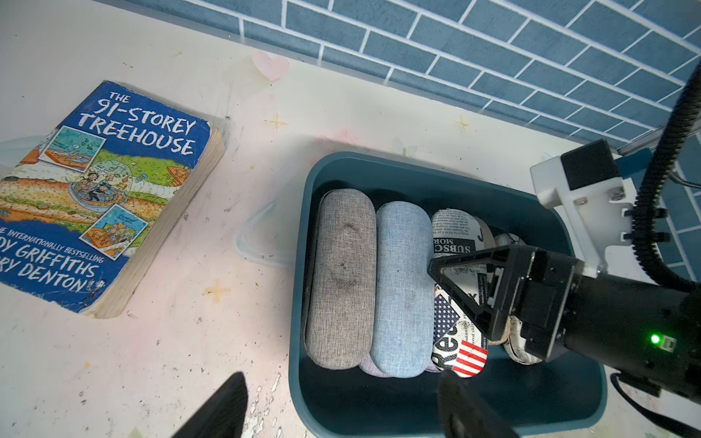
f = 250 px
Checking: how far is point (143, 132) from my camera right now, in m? ~0.25 meters
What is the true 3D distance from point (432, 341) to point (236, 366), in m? ~0.19 meters
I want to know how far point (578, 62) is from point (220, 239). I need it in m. ~0.60 meters
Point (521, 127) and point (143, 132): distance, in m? ~0.61 meters
